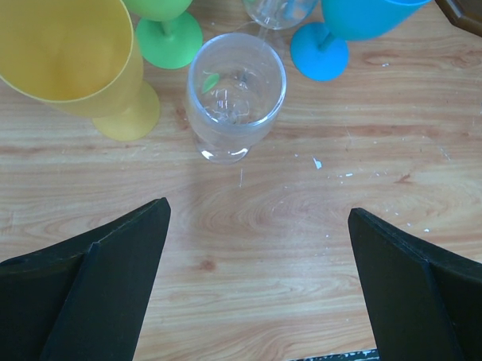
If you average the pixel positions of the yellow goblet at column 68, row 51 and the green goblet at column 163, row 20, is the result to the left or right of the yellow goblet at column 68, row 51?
Right.
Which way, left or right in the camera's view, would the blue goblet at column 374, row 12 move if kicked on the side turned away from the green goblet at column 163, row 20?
Left.
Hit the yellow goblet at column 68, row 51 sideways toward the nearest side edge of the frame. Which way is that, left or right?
Left.
